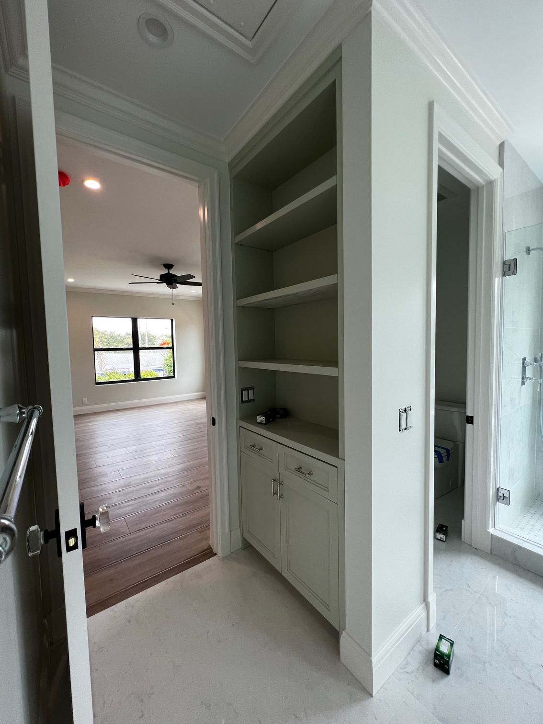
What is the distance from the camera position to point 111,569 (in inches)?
78.0

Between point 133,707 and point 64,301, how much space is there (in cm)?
157

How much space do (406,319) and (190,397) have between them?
7.51m

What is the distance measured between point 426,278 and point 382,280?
34 cm

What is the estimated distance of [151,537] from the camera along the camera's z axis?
90.4 inches

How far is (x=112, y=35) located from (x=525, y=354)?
2.92 metres

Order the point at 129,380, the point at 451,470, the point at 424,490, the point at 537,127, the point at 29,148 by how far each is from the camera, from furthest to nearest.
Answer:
the point at 129,380 → the point at 451,470 → the point at 537,127 → the point at 424,490 → the point at 29,148

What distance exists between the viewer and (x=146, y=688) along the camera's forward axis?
1.25 metres

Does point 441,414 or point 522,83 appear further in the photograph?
point 441,414

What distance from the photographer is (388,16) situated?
1101 mm

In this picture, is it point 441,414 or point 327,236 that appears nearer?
point 327,236

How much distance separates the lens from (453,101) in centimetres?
146

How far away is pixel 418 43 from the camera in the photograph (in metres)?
1.22

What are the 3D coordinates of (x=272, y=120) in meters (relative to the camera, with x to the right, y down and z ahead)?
(0.00, -1.23, 1.55)

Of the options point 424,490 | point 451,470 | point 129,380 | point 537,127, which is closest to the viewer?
point 424,490

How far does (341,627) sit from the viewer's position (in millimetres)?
1354

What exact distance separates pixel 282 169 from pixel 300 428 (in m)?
1.60

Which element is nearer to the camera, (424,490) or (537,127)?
(424,490)

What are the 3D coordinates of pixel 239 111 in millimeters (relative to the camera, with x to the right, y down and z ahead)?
(-173, -1340, 1623)

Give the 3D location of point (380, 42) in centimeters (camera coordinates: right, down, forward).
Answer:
(39, -115, 109)

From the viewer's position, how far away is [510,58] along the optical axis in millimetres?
1320

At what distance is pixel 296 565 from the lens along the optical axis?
63.2 inches

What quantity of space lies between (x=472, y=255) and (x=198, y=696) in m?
2.66
